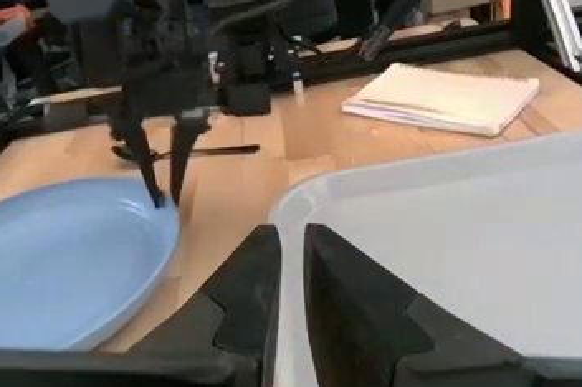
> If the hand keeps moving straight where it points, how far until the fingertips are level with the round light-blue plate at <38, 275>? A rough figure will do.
About 32 centimeters
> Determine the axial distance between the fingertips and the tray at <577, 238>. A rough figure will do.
About 25 centimeters
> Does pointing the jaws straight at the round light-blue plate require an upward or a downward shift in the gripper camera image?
Down
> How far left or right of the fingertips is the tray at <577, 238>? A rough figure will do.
24 centimeters right
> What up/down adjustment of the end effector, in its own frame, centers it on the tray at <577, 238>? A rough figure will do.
14 centimeters down
